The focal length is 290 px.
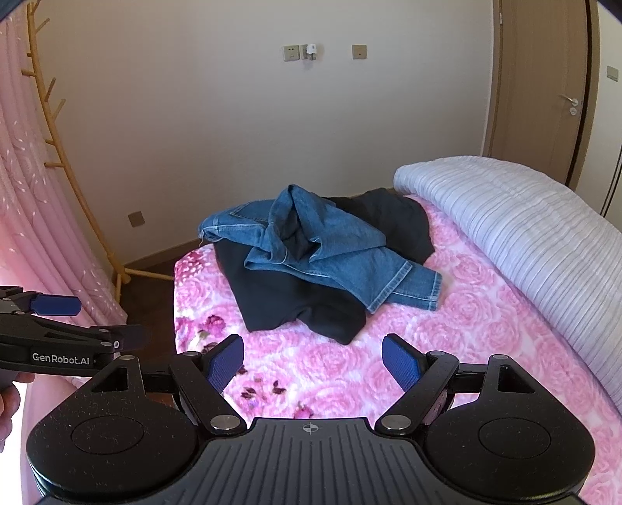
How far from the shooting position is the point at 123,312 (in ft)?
4.175

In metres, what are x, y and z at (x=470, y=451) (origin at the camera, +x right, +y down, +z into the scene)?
(0.031, 0.036, 0.040)

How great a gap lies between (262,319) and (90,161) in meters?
1.390

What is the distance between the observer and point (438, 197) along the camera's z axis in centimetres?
81.5

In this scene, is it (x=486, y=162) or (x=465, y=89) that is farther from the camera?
(x=465, y=89)

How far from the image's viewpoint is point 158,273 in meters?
1.625

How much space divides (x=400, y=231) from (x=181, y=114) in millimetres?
1220

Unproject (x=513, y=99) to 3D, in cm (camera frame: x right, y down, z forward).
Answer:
(160.7, -130.2, 151.3)

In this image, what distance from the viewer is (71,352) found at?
0.117 meters

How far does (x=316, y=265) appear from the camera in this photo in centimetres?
61.1

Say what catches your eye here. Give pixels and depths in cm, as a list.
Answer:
- pink blanket (461, 324): 54.4 cm

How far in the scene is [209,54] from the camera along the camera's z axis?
1075 mm

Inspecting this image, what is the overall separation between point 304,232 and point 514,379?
24.42 inches

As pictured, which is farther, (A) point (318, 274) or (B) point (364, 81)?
(B) point (364, 81)

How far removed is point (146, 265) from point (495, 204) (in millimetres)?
1857

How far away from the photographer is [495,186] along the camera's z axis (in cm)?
70.2

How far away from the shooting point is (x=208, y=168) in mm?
1464

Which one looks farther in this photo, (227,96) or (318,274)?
(227,96)
